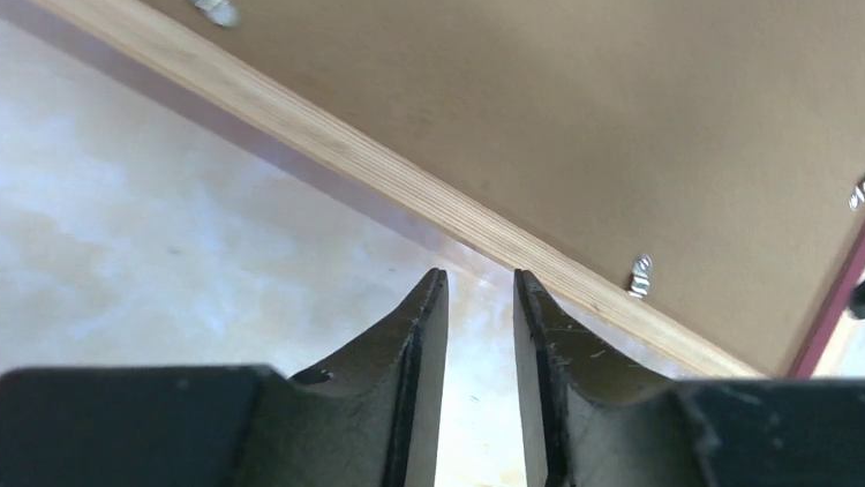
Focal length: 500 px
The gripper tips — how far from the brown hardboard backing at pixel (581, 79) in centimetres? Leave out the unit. 10.1
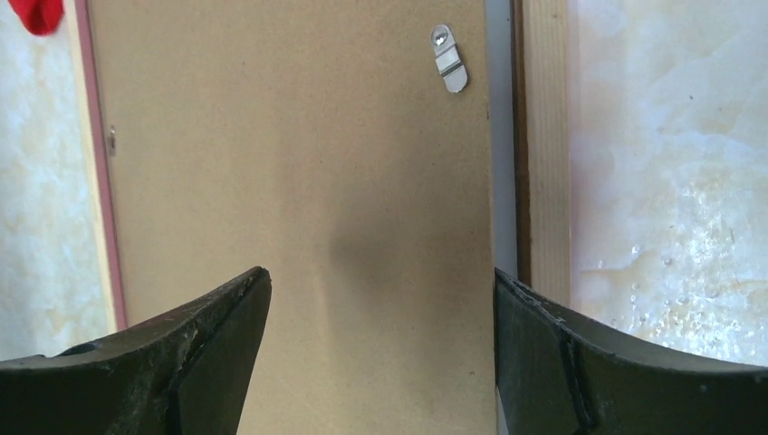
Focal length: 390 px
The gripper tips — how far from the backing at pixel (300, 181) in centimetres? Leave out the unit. 6.7
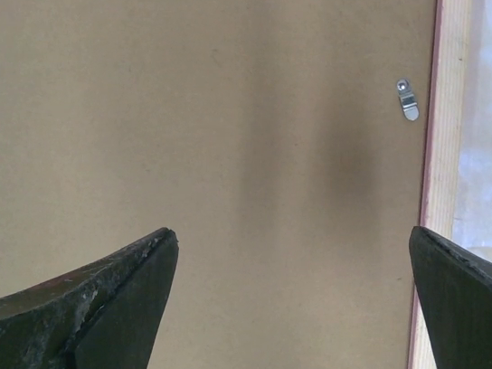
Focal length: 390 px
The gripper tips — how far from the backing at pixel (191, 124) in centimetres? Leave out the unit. 12.3
